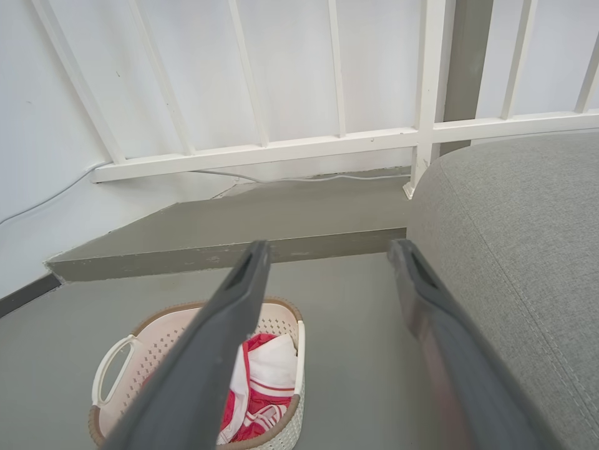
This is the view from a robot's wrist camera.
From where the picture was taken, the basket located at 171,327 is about 53.8 centimeters away.
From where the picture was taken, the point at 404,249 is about 9.8 centimeters away.
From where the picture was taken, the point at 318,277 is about 71.9 centimeters away.
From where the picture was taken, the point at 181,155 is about 79.1 centimeters away.
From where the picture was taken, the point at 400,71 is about 86.5 centimeters away.
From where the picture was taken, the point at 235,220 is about 84.8 centimeters away.
